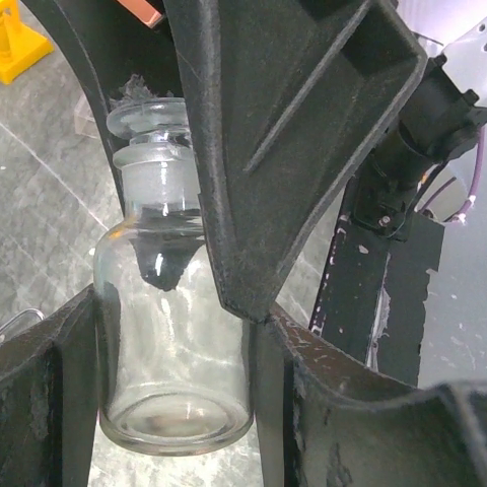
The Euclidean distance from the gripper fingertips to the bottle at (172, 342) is 4cm.
